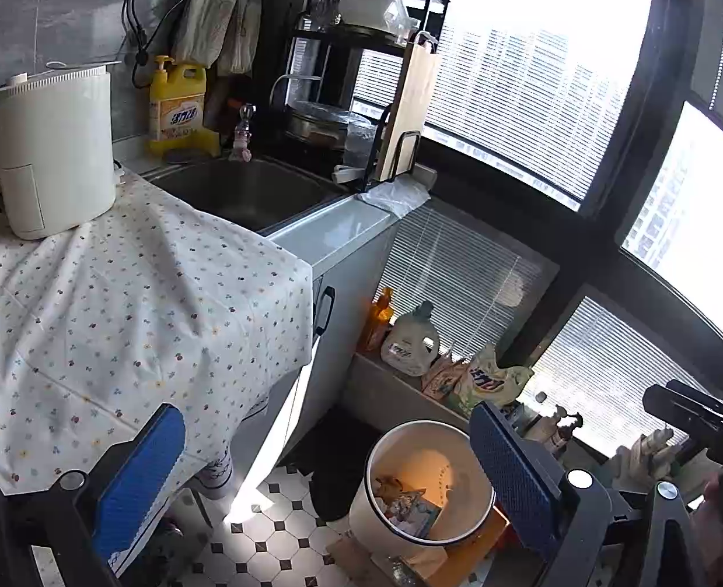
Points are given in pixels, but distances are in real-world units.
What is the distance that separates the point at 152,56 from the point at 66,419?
0.740 metres

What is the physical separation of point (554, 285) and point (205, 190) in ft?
2.966

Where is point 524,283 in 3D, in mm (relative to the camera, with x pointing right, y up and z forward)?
(442, 31, 903)

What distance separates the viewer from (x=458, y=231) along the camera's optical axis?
932 mm

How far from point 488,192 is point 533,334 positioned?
41.7 cm

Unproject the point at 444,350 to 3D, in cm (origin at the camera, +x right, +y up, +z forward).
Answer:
(27.0, -17.9, 112.7)

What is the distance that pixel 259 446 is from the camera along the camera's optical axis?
0.772m

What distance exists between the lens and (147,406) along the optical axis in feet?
0.958

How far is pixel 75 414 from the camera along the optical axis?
0.771 ft

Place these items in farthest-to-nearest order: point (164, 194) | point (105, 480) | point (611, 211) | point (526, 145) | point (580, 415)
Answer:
point (580, 415)
point (526, 145)
point (611, 211)
point (164, 194)
point (105, 480)

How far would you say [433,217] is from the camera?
947 mm

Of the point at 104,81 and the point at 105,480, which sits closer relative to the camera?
the point at 105,480

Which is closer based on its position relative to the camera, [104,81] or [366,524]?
[104,81]

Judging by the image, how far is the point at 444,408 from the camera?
105.9 cm

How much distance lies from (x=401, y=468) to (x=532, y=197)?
2.304ft

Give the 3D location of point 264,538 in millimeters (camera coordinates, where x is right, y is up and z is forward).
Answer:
(-288, -778, 911)

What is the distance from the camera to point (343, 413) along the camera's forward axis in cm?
133.0

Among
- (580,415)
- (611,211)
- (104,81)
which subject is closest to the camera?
(104,81)

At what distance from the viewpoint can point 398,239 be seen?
103.2cm

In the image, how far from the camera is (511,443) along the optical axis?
87mm

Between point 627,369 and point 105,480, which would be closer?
point 105,480

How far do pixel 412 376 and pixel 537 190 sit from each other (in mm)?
671

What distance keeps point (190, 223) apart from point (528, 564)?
1546 millimetres
